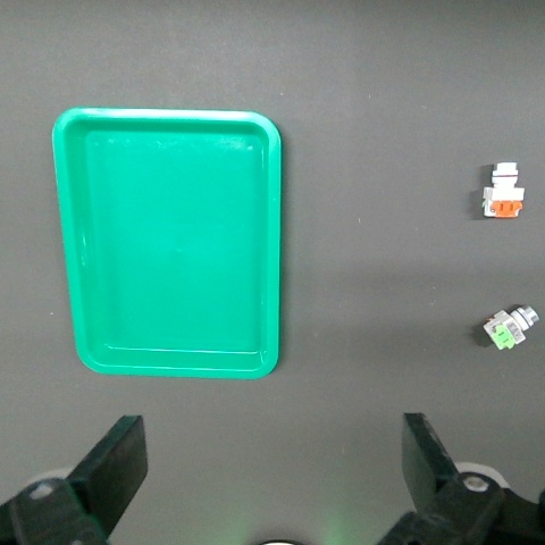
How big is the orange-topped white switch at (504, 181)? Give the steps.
True span ≈ 6.3 cm
Opposite edges: (504, 162), (504, 217)
Span in the image = 217 - 162 = 55 px
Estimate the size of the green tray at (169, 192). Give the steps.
True span ≈ 33.0 cm
Opposite edges: (164, 374), (167, 110)
Span in the image = sqrt((167 - 164)^2 + (374 - 110)^2) = 264 px
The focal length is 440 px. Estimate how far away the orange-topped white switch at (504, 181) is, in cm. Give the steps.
Depth = focal length * true span / span in the image = 440 * 6.3 / 55 = 50.4 cm
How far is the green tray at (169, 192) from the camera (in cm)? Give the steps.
Depth = focal length * true span / span in the image = 440 * 33.0 / 264 = 55.0 cm
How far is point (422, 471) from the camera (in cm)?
12.3
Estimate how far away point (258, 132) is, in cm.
50.9
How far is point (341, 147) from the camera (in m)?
0.527
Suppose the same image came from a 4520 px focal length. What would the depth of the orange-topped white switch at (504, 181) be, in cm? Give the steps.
Depth = focal length * true span / span in the image = 4520 * 6.3 / 55 = 517.7 cm
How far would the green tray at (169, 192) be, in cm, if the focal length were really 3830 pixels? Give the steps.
Depth = focal length * true span / span in the image = 3830 * 33.0 / 264 = 478.8 cm
